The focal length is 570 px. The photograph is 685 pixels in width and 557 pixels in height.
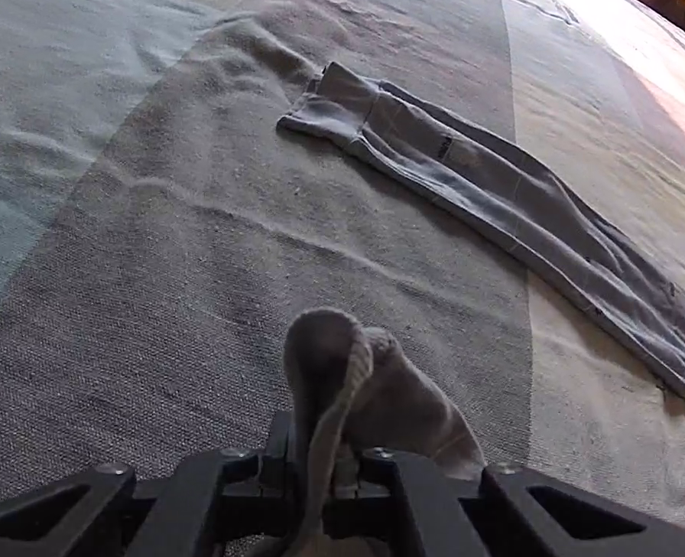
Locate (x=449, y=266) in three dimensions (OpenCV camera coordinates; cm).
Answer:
(5.6, -0.6, 29.4)

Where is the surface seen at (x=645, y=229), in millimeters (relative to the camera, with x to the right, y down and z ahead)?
(247, -40, 417)

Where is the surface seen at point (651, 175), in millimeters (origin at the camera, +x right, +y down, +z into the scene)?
(298, -99, 485)

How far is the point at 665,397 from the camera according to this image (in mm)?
300

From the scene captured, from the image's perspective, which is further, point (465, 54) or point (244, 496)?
point (465, 54)

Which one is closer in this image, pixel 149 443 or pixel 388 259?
pixel 149 443

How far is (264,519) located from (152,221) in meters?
0.183

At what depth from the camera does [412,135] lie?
0.351 m

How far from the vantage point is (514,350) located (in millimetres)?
274

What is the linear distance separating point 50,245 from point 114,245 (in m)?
0.029

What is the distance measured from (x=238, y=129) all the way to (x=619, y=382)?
0.257 meters

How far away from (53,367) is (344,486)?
14.4 centimetres

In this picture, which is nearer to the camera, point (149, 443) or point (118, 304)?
point (149, 443)

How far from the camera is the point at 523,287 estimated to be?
0.305 m

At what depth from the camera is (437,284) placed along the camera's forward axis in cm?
28.5

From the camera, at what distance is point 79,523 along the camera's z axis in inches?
2.71

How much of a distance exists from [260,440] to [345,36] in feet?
1.107

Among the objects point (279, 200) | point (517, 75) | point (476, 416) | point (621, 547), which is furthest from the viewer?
point (517, 75)

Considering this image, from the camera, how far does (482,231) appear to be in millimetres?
318

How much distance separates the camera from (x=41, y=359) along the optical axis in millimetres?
196

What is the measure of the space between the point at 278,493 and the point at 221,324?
137 millimetres

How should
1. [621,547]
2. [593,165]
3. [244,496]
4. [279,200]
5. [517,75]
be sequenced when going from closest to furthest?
[621,547]
[244,496]
[279,200]
[593,165]
[517,75]

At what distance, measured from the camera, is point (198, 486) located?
0.086 metres
